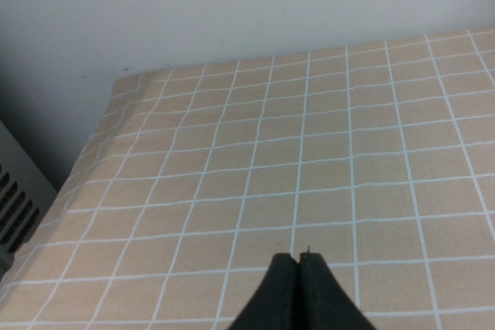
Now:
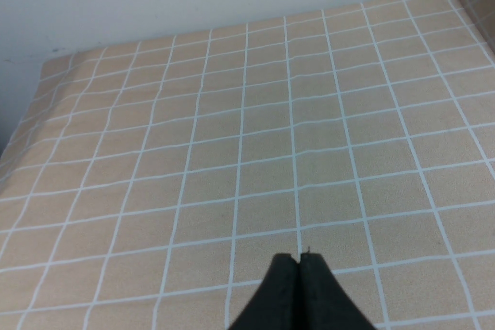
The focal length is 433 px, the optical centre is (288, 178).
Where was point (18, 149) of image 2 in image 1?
[89, 163]
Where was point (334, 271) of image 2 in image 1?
[392, 312]
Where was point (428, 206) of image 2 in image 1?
out of view
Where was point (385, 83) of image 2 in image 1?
[449, 118]
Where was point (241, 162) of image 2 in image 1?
[299, 190]
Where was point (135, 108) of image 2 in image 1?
[198, 130]
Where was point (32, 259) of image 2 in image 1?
[97, 272]
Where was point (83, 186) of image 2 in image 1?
[147, 203]
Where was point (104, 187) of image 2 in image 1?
[166, 206]
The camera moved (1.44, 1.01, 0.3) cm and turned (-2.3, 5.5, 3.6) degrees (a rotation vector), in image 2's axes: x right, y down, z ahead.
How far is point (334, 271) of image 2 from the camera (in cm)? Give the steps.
Match in image 1: (392, 312)
Lens distortion: small
Corrected for the turn = (392, 312) rotated by (2.3, -5.5, -3.6) degrees = (355, 286)
Shift in x = 355 - 334 = 21 px
Pixels from centre = 355 - 288 = 67 px
Depth = (focal length * move right - pixels from centre * move ahead) / shift = (433 * 1.44 - 67 * 0.3) / 21 = (623.52 - 20.1) / 21 = 603.42 / 21 = 28.7 cm
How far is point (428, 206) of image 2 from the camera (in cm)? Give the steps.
Match in image 1: out of view, so can't triangulate
Depth ≈ 30.6 cm
